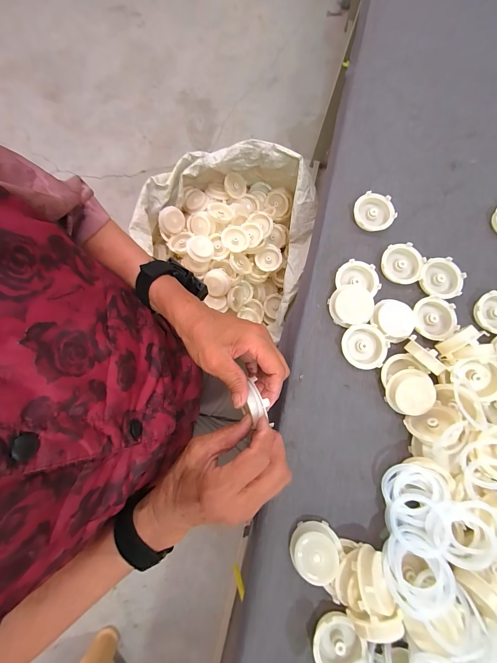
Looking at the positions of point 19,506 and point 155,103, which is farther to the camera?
point 155,103

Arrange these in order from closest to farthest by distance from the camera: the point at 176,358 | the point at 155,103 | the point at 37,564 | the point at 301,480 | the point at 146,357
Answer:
the point at 37,564 → the point at 146,357 → the point at 301,480 → the point at 176,358 → the point at 155,103

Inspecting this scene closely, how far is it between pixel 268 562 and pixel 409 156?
602 millimetres

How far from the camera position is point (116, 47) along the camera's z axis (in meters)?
1.234

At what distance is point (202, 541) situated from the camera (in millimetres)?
1024

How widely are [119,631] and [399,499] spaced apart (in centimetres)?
116.1

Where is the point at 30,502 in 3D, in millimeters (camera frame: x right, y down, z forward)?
(-135, 104, 186)

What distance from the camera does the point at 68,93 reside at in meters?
1.236

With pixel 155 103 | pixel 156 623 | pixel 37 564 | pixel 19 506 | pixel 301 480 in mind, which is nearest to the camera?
pixel 19 506

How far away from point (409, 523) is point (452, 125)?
589 millimetres

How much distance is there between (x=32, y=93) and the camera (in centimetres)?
129.2

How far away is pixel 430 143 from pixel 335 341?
0.367 metres

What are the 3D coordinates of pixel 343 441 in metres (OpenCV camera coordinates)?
(0.122, 0.134, 0.365)

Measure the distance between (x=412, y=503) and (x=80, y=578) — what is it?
1.156ft

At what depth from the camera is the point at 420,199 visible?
0.414m

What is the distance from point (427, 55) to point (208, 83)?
1.101 metres

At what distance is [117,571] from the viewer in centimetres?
28.1

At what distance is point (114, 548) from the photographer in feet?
0.921

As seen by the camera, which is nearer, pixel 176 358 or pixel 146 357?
pixel 146 357

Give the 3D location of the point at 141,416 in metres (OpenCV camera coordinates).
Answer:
(-0.101, 0.078, 0.276)

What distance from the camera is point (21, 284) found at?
0.174m

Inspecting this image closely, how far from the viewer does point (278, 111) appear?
4.089ft

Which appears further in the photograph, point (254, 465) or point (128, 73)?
point (128, 73)
